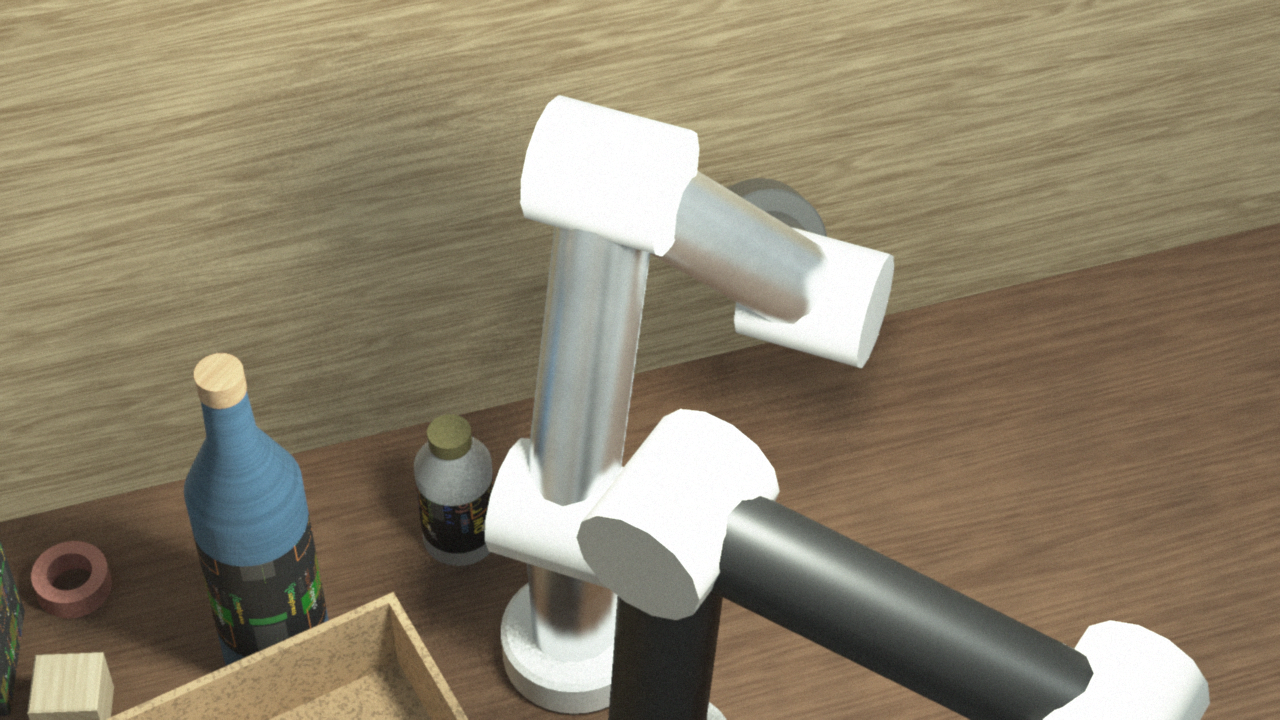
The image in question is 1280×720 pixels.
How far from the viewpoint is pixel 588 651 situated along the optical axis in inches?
69.72

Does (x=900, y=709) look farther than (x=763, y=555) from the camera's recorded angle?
Yes

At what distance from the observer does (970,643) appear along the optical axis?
1.384m

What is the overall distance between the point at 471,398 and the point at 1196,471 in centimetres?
68.9

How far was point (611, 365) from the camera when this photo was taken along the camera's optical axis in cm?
160.9

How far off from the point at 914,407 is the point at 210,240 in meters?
0.573

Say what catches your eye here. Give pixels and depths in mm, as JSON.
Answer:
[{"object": "block", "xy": [71, 687], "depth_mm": 1756}]

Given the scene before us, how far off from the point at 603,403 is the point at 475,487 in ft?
0.716

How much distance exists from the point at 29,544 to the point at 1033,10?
0.908 meters

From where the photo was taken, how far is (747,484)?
4.601ft

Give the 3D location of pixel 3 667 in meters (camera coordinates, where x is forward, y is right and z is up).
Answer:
(1.781, -0.432, -0.209)

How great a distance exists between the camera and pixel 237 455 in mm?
1638

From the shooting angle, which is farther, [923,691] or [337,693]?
[337,693]

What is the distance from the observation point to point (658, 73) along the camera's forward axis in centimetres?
208.2

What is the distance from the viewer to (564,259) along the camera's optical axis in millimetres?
1579

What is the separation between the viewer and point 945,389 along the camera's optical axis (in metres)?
1.969

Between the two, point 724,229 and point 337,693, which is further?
point 337,693

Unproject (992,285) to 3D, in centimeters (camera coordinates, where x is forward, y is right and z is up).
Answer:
(241.4, 32.4, 6.8)
